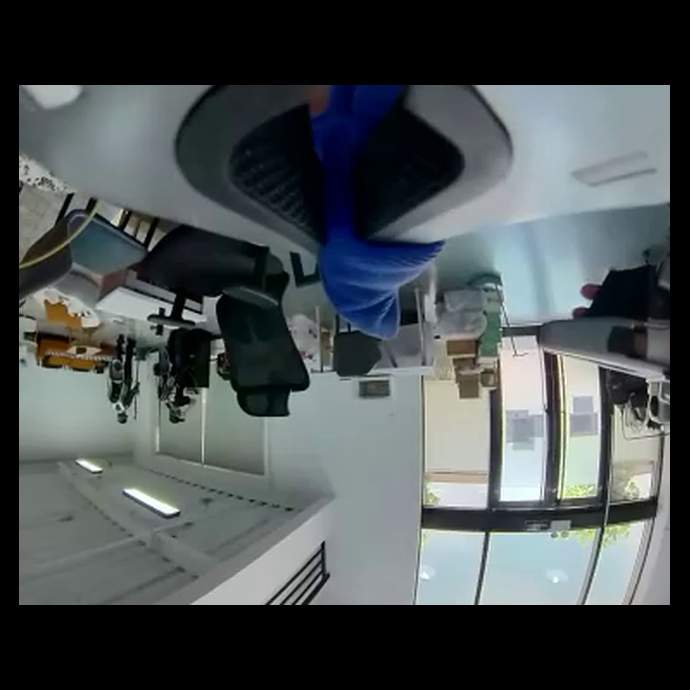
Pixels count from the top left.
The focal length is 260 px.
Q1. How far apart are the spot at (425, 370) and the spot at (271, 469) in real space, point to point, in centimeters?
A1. The distance is about 277 cm.

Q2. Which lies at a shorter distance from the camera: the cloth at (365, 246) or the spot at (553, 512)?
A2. It looks like the cloth at (365, 246) is nearer.

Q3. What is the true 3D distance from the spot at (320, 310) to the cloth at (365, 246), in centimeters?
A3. Estimated: 286 cm.

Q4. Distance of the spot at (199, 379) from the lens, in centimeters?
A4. The depth is 404 cm.

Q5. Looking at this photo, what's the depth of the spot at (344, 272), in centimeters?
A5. Its depth is about 11 cm.

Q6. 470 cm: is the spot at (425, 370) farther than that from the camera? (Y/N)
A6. N

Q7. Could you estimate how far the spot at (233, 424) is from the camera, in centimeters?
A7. 410 cm from the camera.

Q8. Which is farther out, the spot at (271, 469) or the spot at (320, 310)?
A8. The spot at (271, 469), by depth.

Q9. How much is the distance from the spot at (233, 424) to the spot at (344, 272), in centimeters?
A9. About 463 cm.

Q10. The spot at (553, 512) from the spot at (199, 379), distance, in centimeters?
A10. Around 566 cm, point to point.

